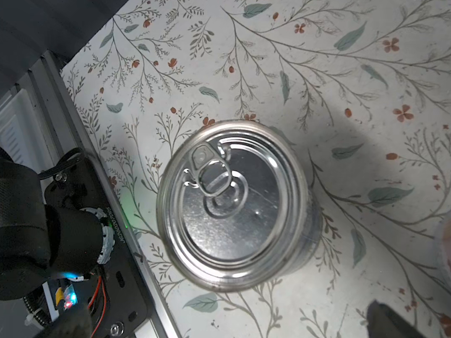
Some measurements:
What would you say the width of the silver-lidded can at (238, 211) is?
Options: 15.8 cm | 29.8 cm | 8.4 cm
8.4 cm

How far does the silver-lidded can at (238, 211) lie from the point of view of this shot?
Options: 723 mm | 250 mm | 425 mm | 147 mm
147 mm

